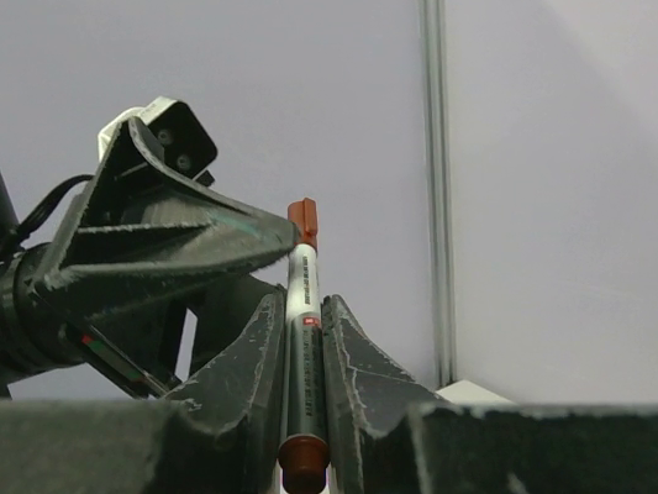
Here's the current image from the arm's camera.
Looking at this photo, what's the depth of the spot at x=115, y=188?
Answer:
0.211m
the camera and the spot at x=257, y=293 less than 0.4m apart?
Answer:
yes
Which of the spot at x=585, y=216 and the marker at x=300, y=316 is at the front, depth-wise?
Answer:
the marker at x=300, y=316
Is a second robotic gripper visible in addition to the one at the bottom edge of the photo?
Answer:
Yes, it is.
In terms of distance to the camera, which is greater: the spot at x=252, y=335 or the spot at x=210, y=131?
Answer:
the spot at x=210, y=131
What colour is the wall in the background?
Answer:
The wall is a pale grey.
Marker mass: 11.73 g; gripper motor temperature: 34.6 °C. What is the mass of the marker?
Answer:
The mass of the marker is 11.73 g.
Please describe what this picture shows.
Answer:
A marker with a reddish cap is held upright between the dark jaws of a gripper, while another dark robotic gripper reaches its tip from the left against a plain pale wall.
